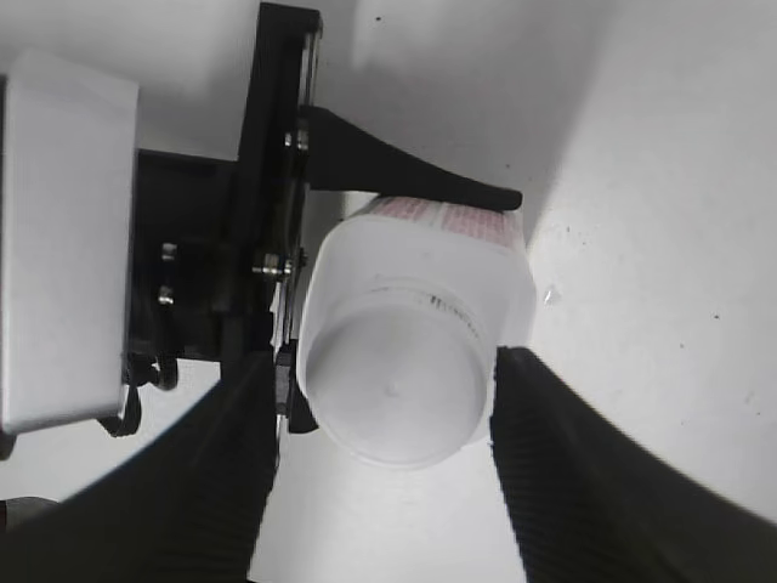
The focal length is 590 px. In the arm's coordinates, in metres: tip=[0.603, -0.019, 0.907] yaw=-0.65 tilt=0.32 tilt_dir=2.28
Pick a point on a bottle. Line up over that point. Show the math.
Bottle: at (421, 284)
Where the gripper would land: (389, 387)
Offset right in the image ~ 0.002 m
Offset up in the image ~ 0.015 m
Image right, in the arm's axes = (cos(yaw), sin(yaw)) = (cos(-0.65), sin(-0.65)) = (0.796, -0.605)
Image up, in the arm's axes = (-sin(yaw), cos(yaw)) = (0.605, 0.796)
Move = offset right * image right + offset up * image up = 0.002 * (0.796, -0.605) + 0.015 * (0.605, 0.796) = (0.011, 0.011) m
Target = tip + move = (0.603, -0.019) + (0.011, 0.011) = (0.614, -0.008) m
Distance to move = sqrt(0.011**2 + 0.011**2) = 0.016 m
Already lined up (within 0.02 m)? 0.016 < 0.02, so yes
